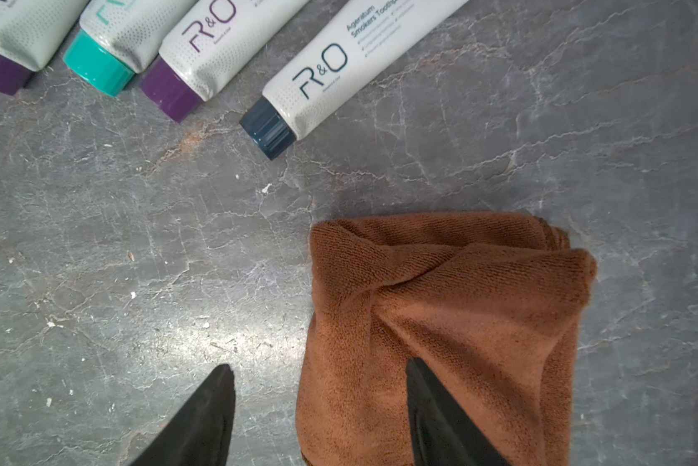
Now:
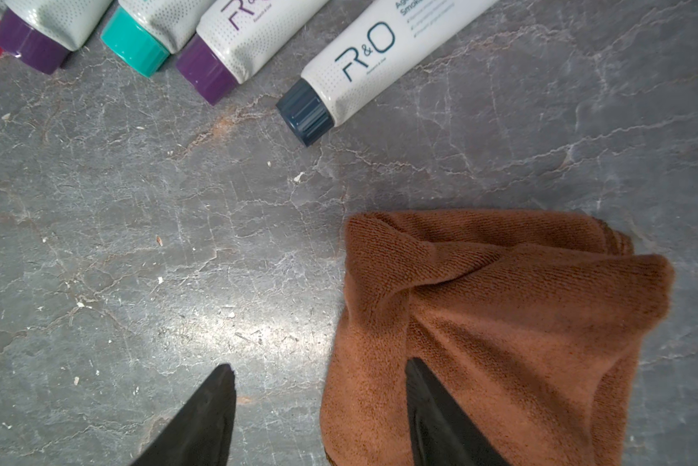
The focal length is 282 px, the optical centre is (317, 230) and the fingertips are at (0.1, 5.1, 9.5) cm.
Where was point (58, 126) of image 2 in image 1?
[22, 145]
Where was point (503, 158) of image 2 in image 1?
[455, 164]
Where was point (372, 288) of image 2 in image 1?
[334, 292]
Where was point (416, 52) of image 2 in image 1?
[369, 70]
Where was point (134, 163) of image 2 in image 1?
[102, 180]
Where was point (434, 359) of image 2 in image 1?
[397, 355]
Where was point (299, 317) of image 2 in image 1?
[272, 323]
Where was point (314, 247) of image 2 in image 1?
[284, 255]
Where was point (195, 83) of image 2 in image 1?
[159, 102]
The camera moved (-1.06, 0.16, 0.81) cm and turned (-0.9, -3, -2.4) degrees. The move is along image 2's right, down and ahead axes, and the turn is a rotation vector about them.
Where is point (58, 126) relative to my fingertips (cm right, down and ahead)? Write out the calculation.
Same point in image 1: (22, 145)
Lens distortion: small
Corrected for the turn = (22, 145) rotated by (0.9, 3, 2.4) degrees = (54, 133)
Shift in y = 133 − 126 = 7 px, too small to triangulate
Estimated depth ≈ 18.5 cm
Right of the camera ≈ -17.1 cm
Down from the camera ≈ -6.4 cm
Offset = (right, down, depth) − fingertips = (-17.1, -6.4, 18.5) − (0.1, 5.1, 9.5) = (-17.2, -11.5, 9.0) cm
Between the fingers? no
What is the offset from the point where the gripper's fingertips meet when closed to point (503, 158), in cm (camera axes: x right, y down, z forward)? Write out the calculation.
Same point in image 1: (455, 164)
Lens distortion: small
Corrected for the turn = (455, 164) rotated by (0.9, 3, 2.4) degrees = (477, 164)
Shift in x = 477 − 503 = -26 px
Pixels from centre = 477 − 317 = 160 px
Depth = (focal length × move right − pixels from centre × move ahead) ÷ shift = (282 × (-1.06) − 160 × 0.81) ÷ (-26) = (-298.92 − 129.6) ÷ (-26) = -428.52 ÷ (-26) = 16.5 cm
Right of the camera ≈ 10.9 cm
Down from the camera ≈ -4.0 cm
Offset = (right, down, depth) − fingertips = (10.9, -4.0, 16.5) − (0.1, 5.1, 9.5) = (10.8, -9.1, 7.0) cm
Between the fingers? no
